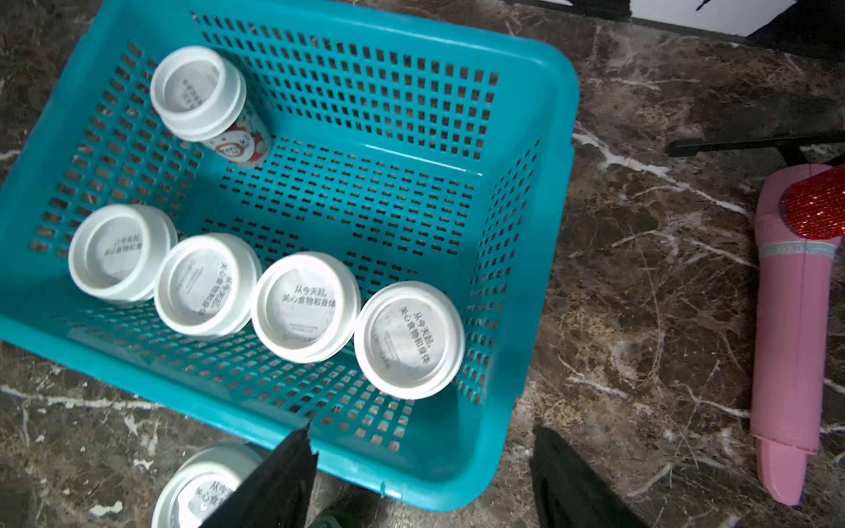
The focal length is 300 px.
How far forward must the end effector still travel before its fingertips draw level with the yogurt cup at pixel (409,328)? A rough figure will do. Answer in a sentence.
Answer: I'd say 10 centimetres.
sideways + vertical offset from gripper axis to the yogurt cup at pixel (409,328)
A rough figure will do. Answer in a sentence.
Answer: The in-plane displacement from the gripper axis to the yogurt cup at pixel (409,328) amounts to 1 centimetre left and 3 centimetres down.
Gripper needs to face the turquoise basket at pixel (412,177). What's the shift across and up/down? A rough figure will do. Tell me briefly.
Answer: Roughly 1 centimetre to the left and 3 centimetres up.
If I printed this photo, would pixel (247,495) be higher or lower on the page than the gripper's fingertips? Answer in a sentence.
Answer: In the photo, pixel (247,495) appears lower than the gripper's fingertips.
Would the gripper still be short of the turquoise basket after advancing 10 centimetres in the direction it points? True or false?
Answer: true
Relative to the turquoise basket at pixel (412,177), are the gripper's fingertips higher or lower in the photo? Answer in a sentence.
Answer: In the photo, the gripper's fingertips appear lower than the turquoise basket at pixel (412,177).
